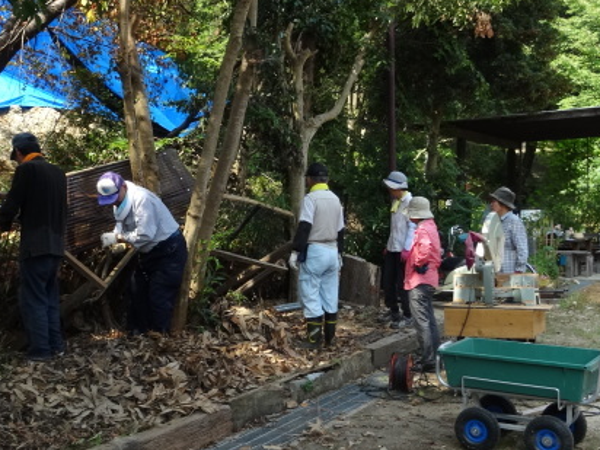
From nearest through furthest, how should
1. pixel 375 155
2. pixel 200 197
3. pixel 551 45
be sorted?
pixel 200 197
pixel 375 155
pixel 551 45

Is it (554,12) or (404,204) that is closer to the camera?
(404,204)

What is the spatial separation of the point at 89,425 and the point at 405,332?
481 centimetres

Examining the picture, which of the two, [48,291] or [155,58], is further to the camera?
[155,58]

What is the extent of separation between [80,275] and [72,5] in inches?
185

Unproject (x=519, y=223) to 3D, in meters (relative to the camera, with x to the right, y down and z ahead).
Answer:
(2.30, -0.02, 9.05)

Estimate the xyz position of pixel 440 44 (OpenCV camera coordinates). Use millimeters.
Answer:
(2608, -3360, 15895)

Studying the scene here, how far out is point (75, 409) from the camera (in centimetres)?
580

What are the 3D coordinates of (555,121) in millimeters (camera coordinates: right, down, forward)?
(5203, -2112, 17549)

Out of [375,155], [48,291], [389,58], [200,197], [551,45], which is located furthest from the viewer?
[551,45]

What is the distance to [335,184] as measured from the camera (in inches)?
584

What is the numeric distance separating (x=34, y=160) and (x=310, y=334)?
133 inches

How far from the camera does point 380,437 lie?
20.9ft

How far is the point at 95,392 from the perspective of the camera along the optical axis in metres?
6.10

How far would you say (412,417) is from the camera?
697cm

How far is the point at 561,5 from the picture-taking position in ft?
61.2

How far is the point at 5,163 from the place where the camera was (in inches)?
507

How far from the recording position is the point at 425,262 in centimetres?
805

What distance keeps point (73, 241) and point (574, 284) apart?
453 inches

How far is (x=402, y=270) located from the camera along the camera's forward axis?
1045 centimetres

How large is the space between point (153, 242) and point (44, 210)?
1200 mm

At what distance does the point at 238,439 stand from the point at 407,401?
1789mm
